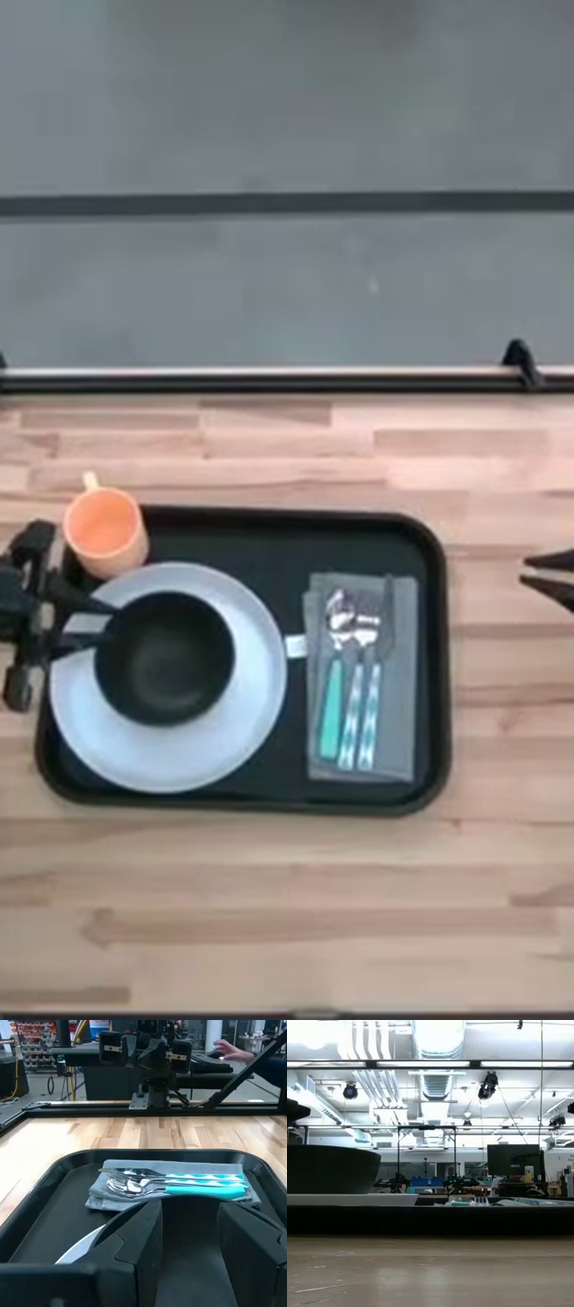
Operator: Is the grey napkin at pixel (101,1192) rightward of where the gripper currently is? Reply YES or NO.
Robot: NO.
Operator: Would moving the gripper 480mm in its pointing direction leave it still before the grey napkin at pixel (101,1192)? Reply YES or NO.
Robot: NO.
